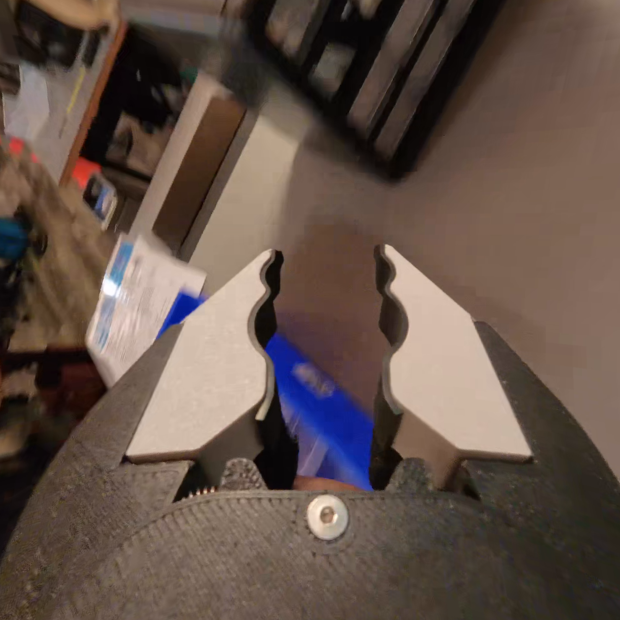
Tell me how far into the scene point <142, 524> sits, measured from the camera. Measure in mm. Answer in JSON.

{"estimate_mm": 54}

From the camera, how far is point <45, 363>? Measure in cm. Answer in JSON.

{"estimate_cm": 221.1}

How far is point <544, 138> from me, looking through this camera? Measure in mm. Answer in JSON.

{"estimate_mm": 254}

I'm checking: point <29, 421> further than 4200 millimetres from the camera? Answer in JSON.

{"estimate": false}

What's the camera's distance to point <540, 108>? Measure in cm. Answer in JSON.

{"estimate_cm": 25.7}

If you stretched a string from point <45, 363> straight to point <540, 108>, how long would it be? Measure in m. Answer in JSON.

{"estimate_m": 2.707}

